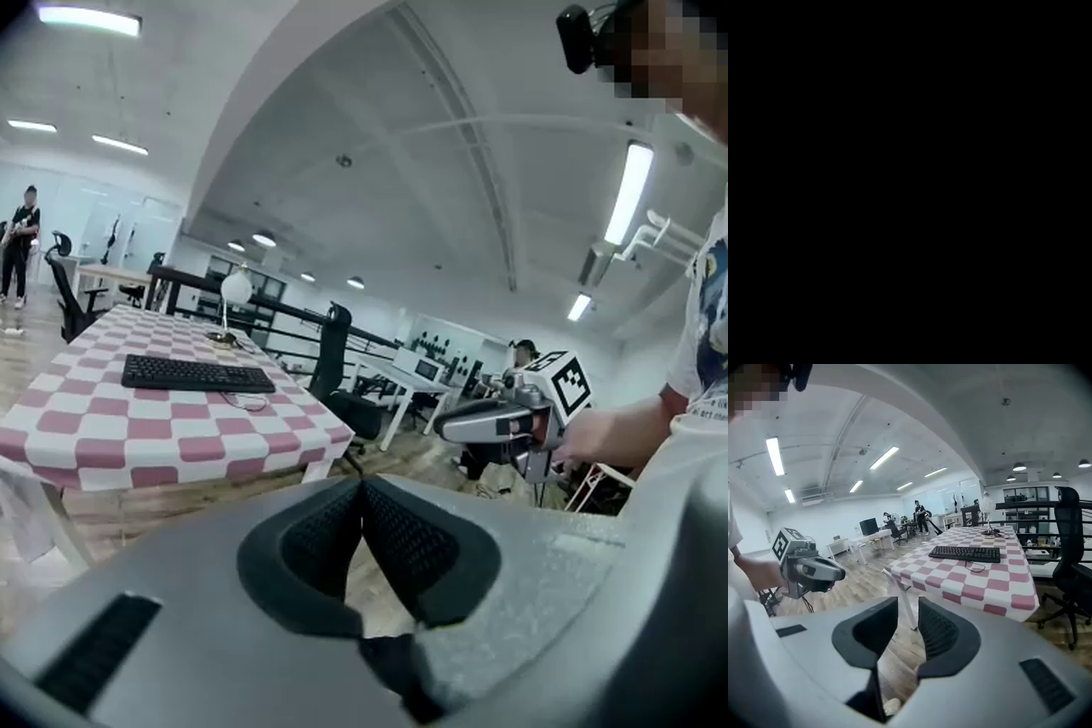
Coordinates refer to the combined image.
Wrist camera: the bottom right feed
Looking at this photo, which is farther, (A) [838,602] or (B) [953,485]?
(B) [953,485]

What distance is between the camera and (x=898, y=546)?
4153 mm

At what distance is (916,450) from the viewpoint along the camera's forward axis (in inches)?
142.39

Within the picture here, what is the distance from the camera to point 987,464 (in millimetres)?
3703

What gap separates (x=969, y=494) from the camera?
4.84 meters

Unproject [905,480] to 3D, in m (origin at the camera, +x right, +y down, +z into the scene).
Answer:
(-0.303, -4.364, 6.537)

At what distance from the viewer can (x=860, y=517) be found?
5.79 meters

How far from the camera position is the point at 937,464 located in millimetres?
5046

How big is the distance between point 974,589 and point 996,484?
309.90 inches

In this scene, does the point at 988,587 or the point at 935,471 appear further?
the point at 935,471

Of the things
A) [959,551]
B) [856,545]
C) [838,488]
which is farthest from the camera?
[838,488]

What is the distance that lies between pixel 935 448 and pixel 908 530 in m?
4.03

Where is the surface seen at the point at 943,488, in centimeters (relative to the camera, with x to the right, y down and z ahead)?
(191.6, -323.7, 550.5)

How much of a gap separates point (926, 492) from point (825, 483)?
546.4 centimetres

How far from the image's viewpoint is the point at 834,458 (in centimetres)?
238.7

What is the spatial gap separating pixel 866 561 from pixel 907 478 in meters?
5.97

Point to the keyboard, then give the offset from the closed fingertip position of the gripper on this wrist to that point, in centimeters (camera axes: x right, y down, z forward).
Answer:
[965, 553], offset (34.2, -0.6, 50.1)

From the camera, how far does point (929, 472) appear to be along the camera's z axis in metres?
5.53
